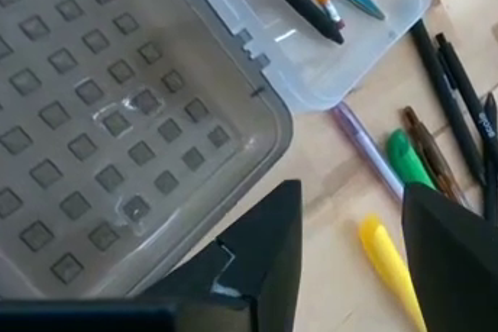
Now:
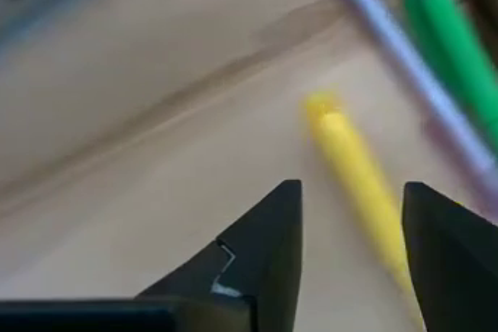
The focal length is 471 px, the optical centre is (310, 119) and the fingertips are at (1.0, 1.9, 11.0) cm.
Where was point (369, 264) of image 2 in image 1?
[396, 316]
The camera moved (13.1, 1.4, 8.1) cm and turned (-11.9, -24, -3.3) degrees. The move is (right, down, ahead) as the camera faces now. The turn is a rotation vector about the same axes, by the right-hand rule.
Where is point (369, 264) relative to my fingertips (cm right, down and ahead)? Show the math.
Same point in image 1: (396, 316)
Lens distortion: small
Without the rotation = (396, 316) rotated by (11.9, 24, 3.3) degrees = (606, 243)
Disparity in x = 606 - 369 = 237 px
Pixels from centre = 606 - 310 = 296 px
Depth = (focal length * move right - pixels from centre * move ahead) / disparity = (471 * 13.1 - 296 * 8.1) / 237 = (6170.1 - 2397.6) / 237 = 3772.5 / 237 = 15.9 cm
Right of the camera = (x - centre x) * depth / focal length = (369 - 310) * 15.9 / 471 = 2.0 cm
Down from the camera = (y - centre y) * depth / focal length = (264 - 119) * 15.9 / 471 = 4.9 cm
Offset = (right, down, depth) - fingertips = (2.0, 4.9, 15.9) - (1.0, 1.9, 11.0) = (1.0, 3.0, 4.9) cm
Between the fingers? no
